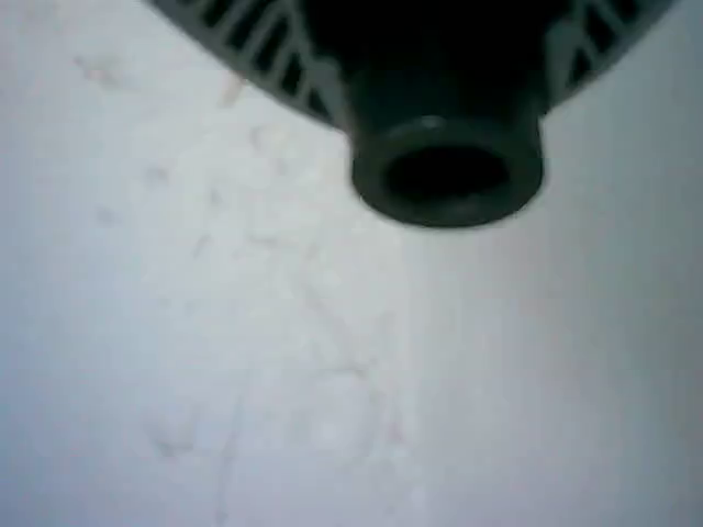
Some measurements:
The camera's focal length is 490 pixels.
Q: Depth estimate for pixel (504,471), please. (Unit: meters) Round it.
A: approximately 0.21 m
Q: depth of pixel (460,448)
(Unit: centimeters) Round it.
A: approximately 22 cm
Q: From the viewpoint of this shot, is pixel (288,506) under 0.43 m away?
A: yes
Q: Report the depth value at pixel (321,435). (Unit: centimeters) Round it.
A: approximately 22 cm
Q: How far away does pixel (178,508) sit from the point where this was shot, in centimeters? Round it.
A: approximately 23 cm
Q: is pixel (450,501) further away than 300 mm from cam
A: no
